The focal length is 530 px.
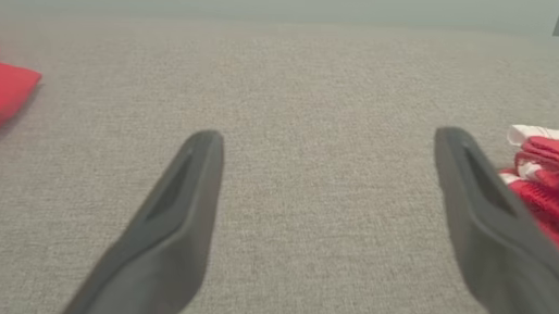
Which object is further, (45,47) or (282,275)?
(45,47)

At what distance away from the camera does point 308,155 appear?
307 mm

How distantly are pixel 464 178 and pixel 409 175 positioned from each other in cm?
21.2

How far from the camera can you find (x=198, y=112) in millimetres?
336

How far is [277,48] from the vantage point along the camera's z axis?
0.434 metres

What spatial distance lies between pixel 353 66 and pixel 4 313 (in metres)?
0.276

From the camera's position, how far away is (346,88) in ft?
1.229

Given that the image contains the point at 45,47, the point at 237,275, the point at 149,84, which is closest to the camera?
the point at 237,275

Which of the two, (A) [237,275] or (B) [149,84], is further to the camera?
(B) [149,84]

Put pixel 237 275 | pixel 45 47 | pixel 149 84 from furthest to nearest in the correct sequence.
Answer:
pixel 45 47 > pixel 149 84 > pixel 237 275

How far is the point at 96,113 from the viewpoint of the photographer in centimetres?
32.8

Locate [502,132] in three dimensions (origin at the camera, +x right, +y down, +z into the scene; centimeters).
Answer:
(14.6, -1.6, 34.0)

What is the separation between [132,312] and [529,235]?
2.22 inches

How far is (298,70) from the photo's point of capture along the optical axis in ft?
1.295

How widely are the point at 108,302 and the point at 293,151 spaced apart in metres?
0.238

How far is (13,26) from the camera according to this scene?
1.408ft

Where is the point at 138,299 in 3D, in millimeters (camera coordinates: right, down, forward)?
(-18, 18, 74)

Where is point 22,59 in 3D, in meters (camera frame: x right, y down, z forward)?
(-0.176, -0.068, 0.382)

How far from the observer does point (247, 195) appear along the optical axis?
27.8 centimetres

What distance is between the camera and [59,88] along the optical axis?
1.146ft

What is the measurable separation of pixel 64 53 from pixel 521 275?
0.381 m

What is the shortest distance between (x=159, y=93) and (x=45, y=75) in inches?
3.06
